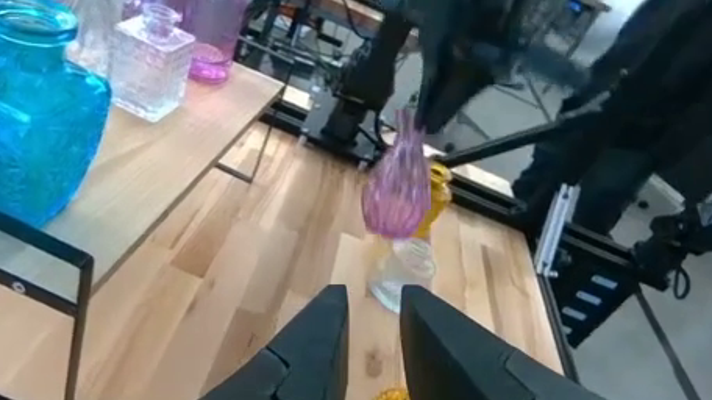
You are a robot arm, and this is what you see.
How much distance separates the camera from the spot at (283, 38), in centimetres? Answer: 292.5cm.
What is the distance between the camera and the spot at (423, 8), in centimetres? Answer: 37.3cm.
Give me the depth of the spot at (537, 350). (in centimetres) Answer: 64.7cm.
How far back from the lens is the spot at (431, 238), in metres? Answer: 0.759m.
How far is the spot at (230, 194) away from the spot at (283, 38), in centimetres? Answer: 246.9cm.
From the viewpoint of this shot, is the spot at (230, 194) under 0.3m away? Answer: No.
